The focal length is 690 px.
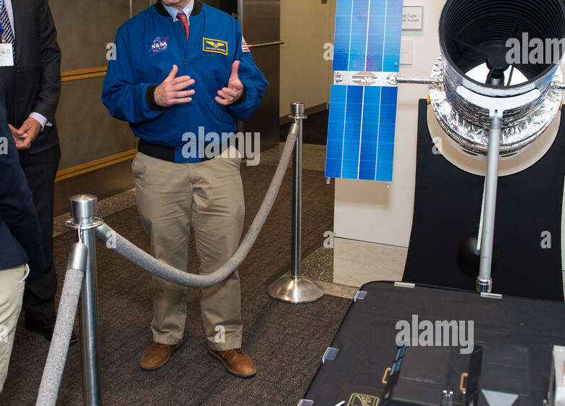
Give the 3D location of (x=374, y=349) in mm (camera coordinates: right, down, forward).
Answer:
(199, 320, 1549)

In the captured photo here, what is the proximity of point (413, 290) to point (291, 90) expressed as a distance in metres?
7.19

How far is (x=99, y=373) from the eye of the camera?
153cm

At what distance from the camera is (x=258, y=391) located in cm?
258

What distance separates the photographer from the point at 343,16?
2333 mm

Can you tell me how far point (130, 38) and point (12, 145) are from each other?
1136 millimetres

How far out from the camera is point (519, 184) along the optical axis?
2513mm

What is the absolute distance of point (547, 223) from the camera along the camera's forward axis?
251cm

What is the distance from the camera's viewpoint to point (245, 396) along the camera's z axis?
2.55 meters

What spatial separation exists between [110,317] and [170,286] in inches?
26.8

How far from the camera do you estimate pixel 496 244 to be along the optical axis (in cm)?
253

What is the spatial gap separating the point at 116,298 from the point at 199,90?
1.37 metres

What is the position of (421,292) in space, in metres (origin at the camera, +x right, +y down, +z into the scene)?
(0.37, 0.23, 1.88)

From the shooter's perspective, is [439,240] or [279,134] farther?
[279,134]

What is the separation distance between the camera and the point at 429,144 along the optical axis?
2610 millimetres

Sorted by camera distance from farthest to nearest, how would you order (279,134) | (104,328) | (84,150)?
(279,134), (84,150), (104,328)

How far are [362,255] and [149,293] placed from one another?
3.59 ft

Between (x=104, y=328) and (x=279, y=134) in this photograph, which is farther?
(x=279, y=134)

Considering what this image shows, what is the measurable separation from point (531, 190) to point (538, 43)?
890 millimetres

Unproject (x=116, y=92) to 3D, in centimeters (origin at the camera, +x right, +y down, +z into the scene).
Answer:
(-61, -41, 248)

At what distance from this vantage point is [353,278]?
3.62m

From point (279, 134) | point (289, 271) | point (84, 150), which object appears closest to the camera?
point (289, 271)
